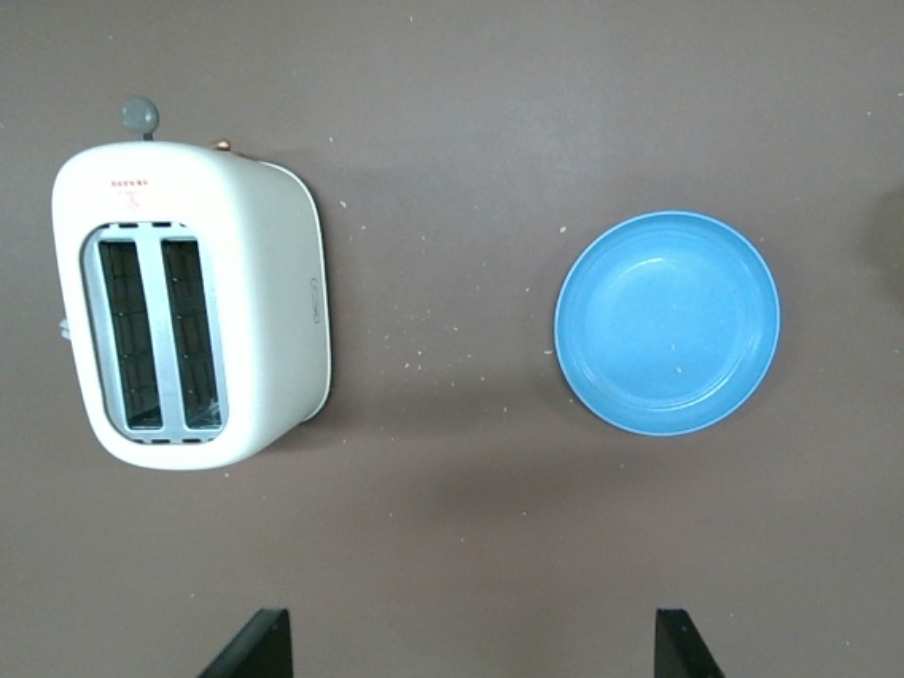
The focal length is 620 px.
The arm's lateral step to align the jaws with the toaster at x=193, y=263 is 0.220m to the left.
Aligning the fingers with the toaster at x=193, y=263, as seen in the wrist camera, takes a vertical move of 0.127m up.
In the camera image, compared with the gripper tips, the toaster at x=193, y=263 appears higher.
